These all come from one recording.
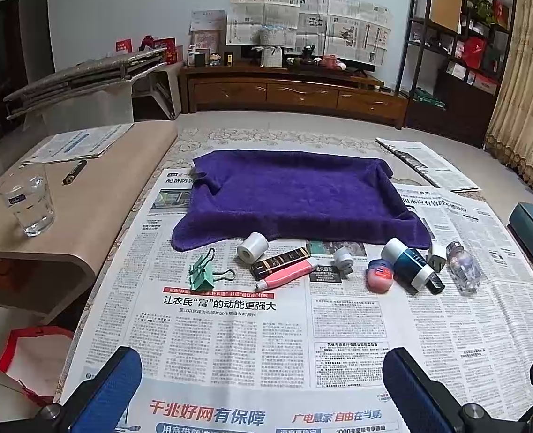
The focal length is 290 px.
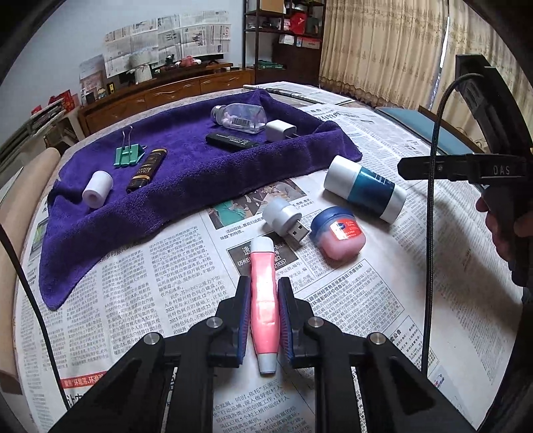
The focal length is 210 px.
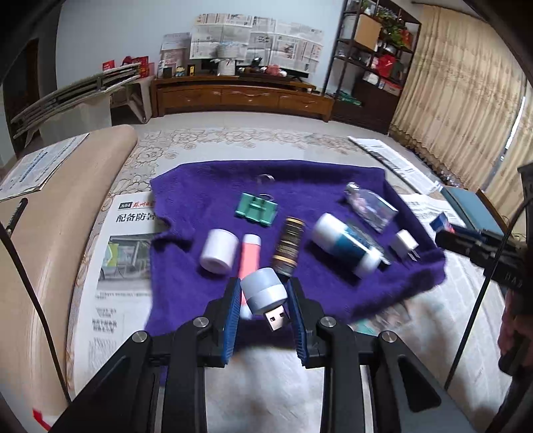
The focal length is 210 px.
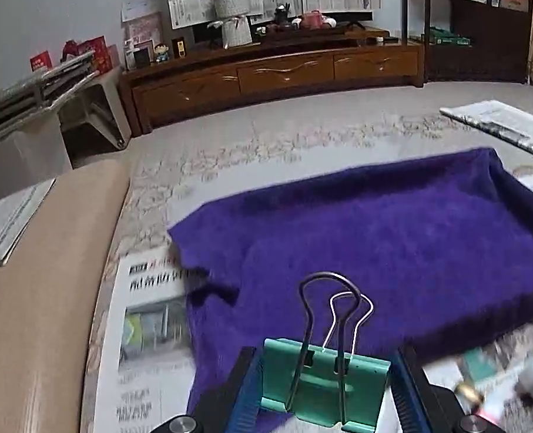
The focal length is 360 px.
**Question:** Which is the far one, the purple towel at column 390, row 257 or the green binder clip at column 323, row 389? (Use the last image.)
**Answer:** purple towel

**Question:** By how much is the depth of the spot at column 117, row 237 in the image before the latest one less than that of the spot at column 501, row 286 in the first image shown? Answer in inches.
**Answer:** 6.1

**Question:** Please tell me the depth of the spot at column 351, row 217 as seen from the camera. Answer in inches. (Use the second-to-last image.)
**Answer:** 10.6

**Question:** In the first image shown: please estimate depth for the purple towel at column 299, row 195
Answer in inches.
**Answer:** 19.6

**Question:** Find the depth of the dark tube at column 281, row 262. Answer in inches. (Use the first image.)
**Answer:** 14.3

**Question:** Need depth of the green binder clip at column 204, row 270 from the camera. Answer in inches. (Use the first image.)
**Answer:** 13.4

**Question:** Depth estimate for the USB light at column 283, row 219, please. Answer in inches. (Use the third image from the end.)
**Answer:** 5.6

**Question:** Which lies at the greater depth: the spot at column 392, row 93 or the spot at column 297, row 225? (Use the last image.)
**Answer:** spot at column 392, row 93

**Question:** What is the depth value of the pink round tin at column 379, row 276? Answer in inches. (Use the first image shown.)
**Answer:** 13.4

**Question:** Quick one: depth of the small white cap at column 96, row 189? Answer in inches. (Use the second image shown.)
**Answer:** 6.1

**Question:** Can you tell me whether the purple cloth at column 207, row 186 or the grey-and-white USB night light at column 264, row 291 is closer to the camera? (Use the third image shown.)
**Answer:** grey-and-white USB night light

